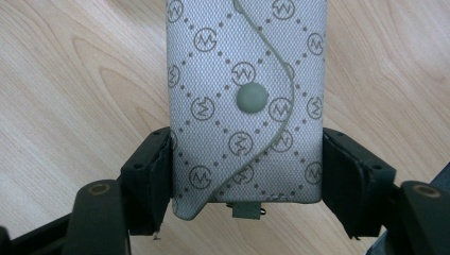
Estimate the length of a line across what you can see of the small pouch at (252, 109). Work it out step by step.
Physical size ≈ 5.4 cm
Edge pixels: (171, 109), (322, 109)
Size in the image = 322 - 171 = 151 px
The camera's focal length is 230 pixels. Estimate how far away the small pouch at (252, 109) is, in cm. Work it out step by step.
Depth = focal length × physical size / size in the image = 230 × 5.4 / 151 = 8.2 cm
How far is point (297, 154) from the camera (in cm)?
8.3
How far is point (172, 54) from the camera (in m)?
0.08
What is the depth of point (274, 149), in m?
0.08
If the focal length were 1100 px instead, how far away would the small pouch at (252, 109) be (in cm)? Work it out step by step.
Depth = focal length × physical size / size in the image = 1100 × 5.4 / 151 = 39.3 cm
